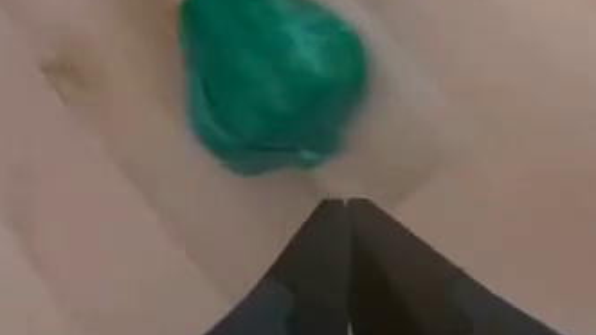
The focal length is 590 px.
The distance between the lens and the surface at <94, 27> is 19 cm.
Measured from the camera, the surface at <447, 119> is 17 cm away.
Comparing the surface at <2, 233> and the surface at <384, 202>, the smaller distance from the camera belongs to the surface at <384, 202>.
Looking through the camera, the surface at <551, 191> is about 17 cm away.
The z-distance from the camera to the surface at <395, 153> is 17 cm.
The surface at <141, 110> appears at a camera distance of 19 cm.
